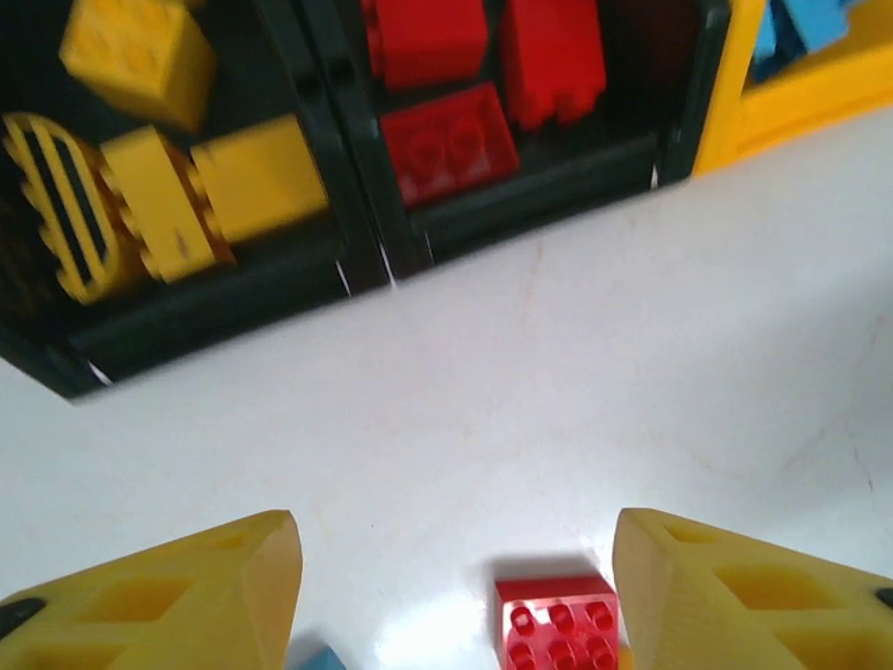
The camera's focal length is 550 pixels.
Which edge of the image, right or left, is the gripper closer to than the yellow brick at (x=141, y=52) is? right
To slide the yellow brick at (x=141, y=52) away from the red lego brick at (x=550, y=38), which way do I push it, right or left, from the camera's view? left
